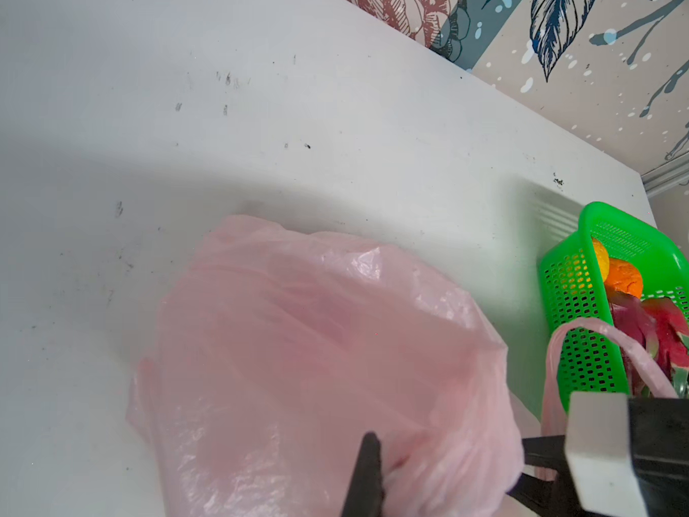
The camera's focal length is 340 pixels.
**Work out which of the surface at 202,30 and the surface at 641,52 is closer to the camera. Format: JSON**
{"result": "surface at 202,30"}

**Please verify whether the lens is less than 10 inches from the surface at 681,243. Format: JSON**
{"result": false}

**Tell me how far it is between the surface at 681,243 and the surface at 202,30. In inches, please. A rough figure will do. Format: JSON**
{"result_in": 38}

**Let me know the depth of the surface at 86,257. In inches, please. A rough figure will do. Format: JSON**
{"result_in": 10}

**how far away is the surface at 201,61 from the camera in this shot
In inches, please. A rough figure will do. Format: JSON**
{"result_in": 14}

**Estimate the distance that separates the surface at 641,52 and the surface at 136,207. In inches, please. A rough figure will do. Format: JSON**
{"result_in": 30}

**So how far away from us is the surface at 136,207 in this picture (inches)? A rough figure will do. Format: JSON**
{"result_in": 11}

